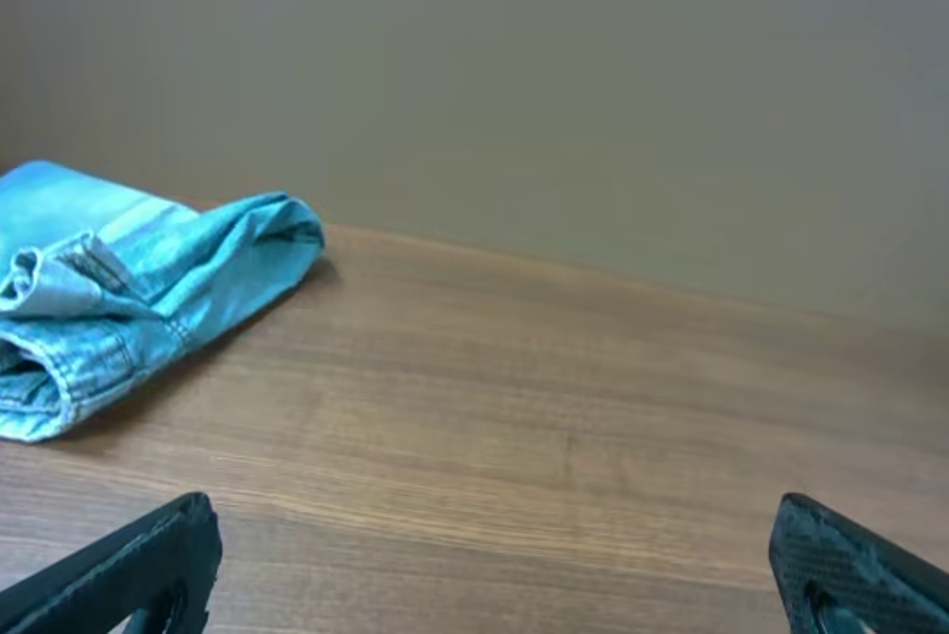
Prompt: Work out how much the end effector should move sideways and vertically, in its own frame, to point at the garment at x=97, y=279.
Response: left 22.0 centimeters / down 4.5 centimeters

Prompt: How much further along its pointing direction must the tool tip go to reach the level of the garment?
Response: roughly 21.7 centimeters

